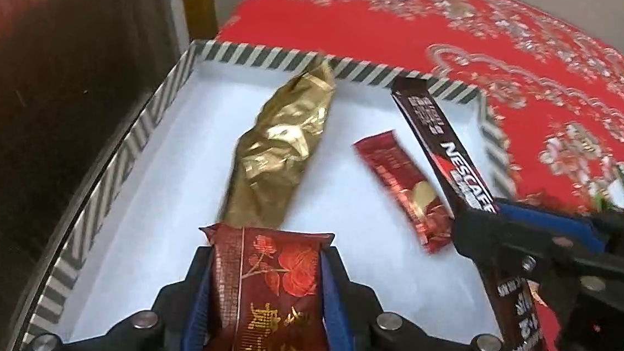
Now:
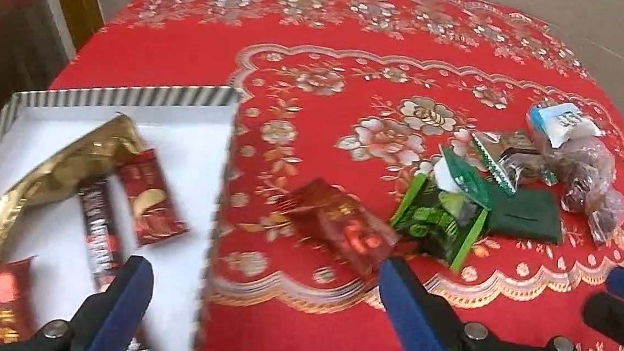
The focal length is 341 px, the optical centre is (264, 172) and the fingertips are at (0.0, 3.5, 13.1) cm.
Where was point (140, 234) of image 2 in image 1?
[427, 234]
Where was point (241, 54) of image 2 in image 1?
[429, 51]
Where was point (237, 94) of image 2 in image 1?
[478, 94]
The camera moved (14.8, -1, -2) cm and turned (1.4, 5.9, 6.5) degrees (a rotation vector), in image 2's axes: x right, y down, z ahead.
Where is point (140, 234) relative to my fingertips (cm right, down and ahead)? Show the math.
Match in image 1: (427, 234)
Lens distortion: too large to triangulate
Depth by eye ≈ 19.6 cm
Right of the camera ≈ -7.6 cm
Down from the camera ≈ 3.8 cm
Offset = (right, down, depth) − fingertips = (-7.6, 3.8, 19.6) − (0.0, 3.5, 13.1) = (-7.6, 0.3, 6.5) cm
If I closed now, would that point be between the fingertips? no
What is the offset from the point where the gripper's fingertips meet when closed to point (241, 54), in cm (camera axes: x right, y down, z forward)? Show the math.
Match in image 1: (429, 51)
Lens distortion: too large to triangulate
Depth by eye ≈ 34.5 cm
Right of the camera ≈ -2.5 cm
Down from the camera ≈ -12.5 cm
Offset = (right, down, depth) − fingertips = (-2.5, -12.5, 34.5) − (0.0, 3.5, 13.1) = (-2.5, -16.0, 21.4) cm
If I closed now, would that point be between the fingertips? no
